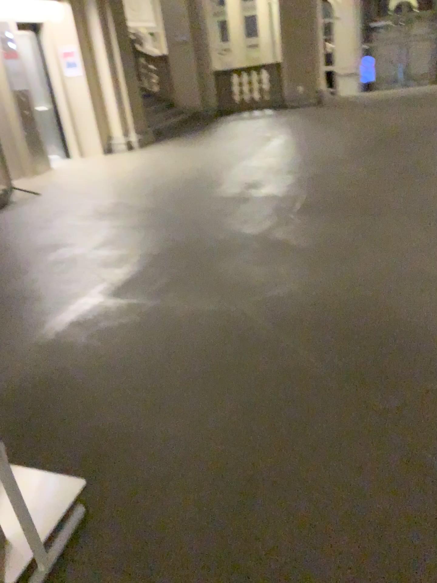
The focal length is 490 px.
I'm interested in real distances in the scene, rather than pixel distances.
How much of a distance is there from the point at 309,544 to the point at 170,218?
3.48 meters

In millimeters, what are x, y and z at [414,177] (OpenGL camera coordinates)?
(1924, 1051, -4777)

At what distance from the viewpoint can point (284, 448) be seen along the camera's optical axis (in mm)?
1731

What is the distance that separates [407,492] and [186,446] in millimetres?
762

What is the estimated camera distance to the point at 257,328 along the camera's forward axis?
2516mm

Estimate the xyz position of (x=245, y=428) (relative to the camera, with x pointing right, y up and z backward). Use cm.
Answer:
(11, -54, -185)

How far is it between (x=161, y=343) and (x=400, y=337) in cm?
116

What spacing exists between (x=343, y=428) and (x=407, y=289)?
46.9 inches

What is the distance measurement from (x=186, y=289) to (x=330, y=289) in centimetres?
88

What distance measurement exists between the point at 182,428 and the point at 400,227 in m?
2.43

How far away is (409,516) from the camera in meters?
1.43

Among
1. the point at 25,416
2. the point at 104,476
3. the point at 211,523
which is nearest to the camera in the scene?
the point at 211,523

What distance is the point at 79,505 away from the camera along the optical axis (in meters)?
1.62

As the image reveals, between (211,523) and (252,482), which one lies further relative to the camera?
(252,482)

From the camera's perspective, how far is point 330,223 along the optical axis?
12.6ft

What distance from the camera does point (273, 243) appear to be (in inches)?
141

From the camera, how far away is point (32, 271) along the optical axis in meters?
3.77

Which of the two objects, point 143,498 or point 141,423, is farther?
point 141,423

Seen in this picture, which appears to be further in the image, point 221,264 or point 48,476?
point 221,264

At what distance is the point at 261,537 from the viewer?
1.42 metres

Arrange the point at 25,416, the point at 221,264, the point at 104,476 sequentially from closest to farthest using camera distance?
the point at 104,476
the point at 25,416
the point at 221,264

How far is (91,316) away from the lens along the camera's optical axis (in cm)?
290

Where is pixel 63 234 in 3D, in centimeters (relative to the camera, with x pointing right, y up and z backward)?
(-144, 47, -457)
